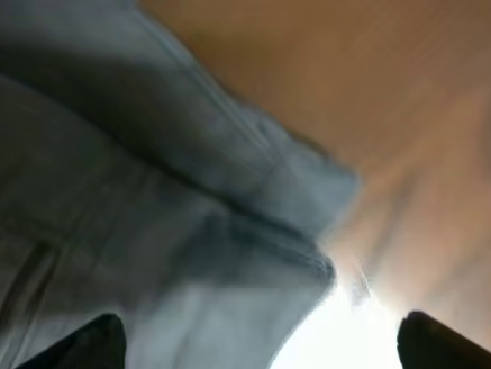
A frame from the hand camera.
In the left-right direction, how far is the grey cloth seen at <111, 192> from the fingers? I need it in cm. A rough figure will do. Format: JSON Positive means right.
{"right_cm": -7}
how far till the fingertips are even with the grey cloth seen at <111, 192>
I need it in cm. A rough figure will do. Format: JSON
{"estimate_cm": 8}
